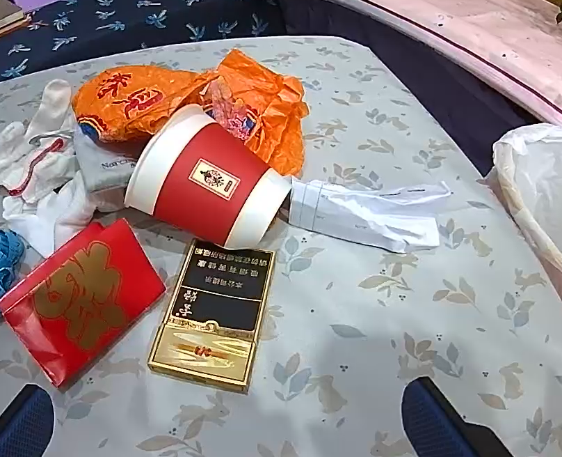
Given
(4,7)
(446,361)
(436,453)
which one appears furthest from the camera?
(4,7)

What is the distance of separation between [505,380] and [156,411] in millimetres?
211

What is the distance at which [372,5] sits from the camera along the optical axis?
0.58 metres

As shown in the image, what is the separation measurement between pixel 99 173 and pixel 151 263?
69 millimetres

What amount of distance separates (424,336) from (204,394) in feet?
0.45

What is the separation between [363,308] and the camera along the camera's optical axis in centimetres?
26.2

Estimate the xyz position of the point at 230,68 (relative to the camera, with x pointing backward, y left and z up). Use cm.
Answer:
(-32.5, 3.8, 12.8)

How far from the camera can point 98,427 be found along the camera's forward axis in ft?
0.65

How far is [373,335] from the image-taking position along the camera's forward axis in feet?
0.82

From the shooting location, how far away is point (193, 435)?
0.663ft

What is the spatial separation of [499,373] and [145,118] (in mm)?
268

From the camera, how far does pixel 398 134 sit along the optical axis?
0.39 meters

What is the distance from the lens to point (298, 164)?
328 mm

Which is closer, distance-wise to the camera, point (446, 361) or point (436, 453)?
point (436, 453)

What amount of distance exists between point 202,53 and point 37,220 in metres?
0.31

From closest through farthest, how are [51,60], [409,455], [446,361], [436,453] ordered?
1. [436,453]
2. [409,455]
3. [446,361]
4. [51,60]

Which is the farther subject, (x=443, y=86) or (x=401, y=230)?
(x=443, y=86)

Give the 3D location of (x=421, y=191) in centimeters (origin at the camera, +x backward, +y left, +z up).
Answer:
(-29.1, -9.9, 2.6)

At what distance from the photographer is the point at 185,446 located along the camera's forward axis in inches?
7.78

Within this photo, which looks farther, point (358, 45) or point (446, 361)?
point (358, 45)

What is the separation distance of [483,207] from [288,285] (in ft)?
0.59

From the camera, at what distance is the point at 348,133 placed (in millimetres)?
386

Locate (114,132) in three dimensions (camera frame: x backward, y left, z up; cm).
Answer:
(-25.6, 10.5, 6.3)
